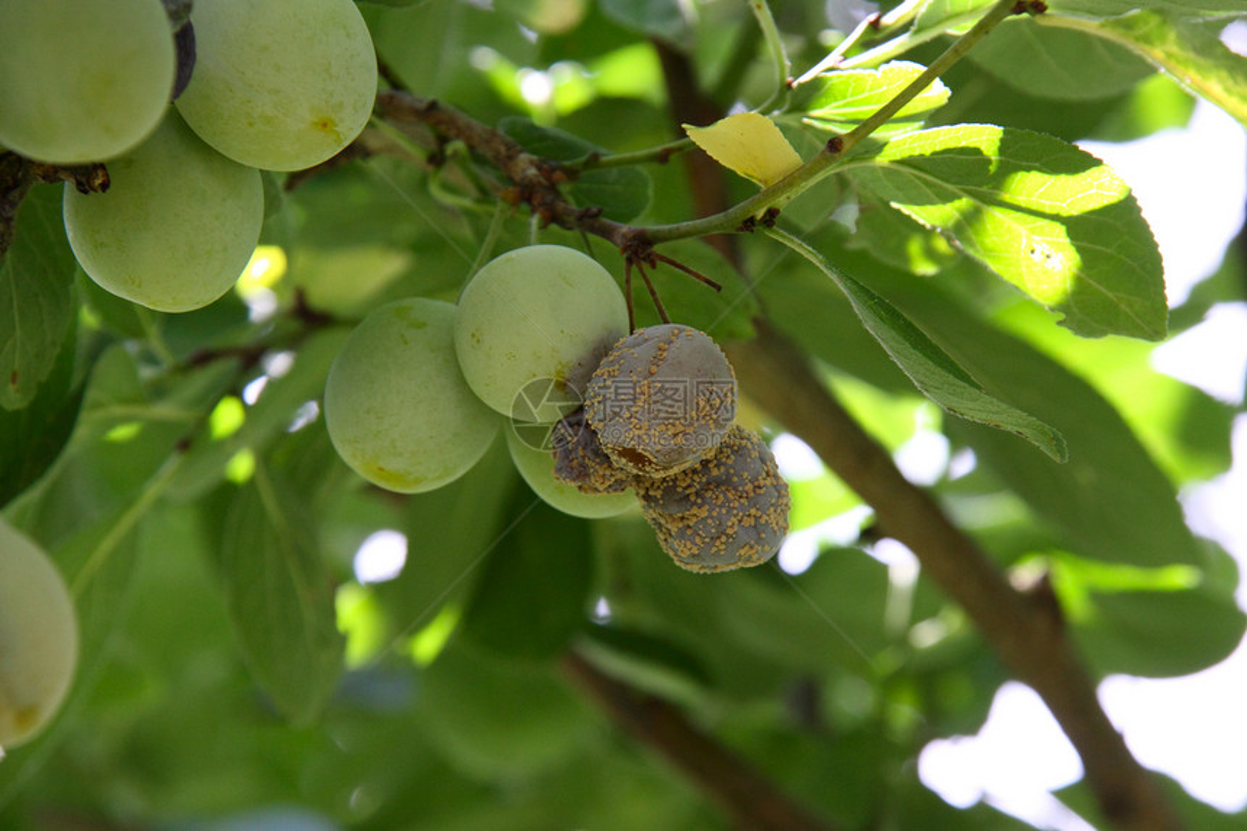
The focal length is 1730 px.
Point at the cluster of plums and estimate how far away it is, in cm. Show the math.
Pixel: (560, 406)
Opposite edges: (347, 341), (782, 480)
Apparent span = sqrt((782 - 347)^2 + (480 - 341)^2) = 457 px
Physical span: about 8.2 cm
Depth = focal length * physical span / apparent span = 1730 * 8.2 / 457 = 31.0 cm
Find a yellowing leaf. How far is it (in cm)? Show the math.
Pixel: (747, 147)
Opposite edges: (685, 125), (799, 166)
Apparent span = sqrt((799 - 685)^2 + (166 - 125)^2) = 121 px
Physical span: about 2.1 cm
Depth = focal length * physical span / apparent span = 1730 * 2.1 / 121 = 30.0 cm
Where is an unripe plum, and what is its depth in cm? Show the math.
Pixel: (406, 400)
Opposite edges: (387, 303), (424, 490)
Apparent span = sqrt((424 - 387)^2 + (490 - 303)^2) = 191 px
Physical span: about 3.6 cm
Depth = focal length * physical span / apparent span = 1730 * 3.6 / 191 = 32.6 cm
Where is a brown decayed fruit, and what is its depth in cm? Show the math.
Pixel: (721, 506)
Opposite edges: (657, 534), (783, 480)
Apparent span = sqrt((783 - 657)^2 + (534 - 480)^2) = 137 px
Physical span: about 2.4 cm
Depth = focal length * physical span / apparent span = 1730 * 2.4 / 137 = 30.3 cm
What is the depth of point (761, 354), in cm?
46.8
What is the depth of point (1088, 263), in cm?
32.9
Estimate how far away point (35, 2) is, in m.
0.269
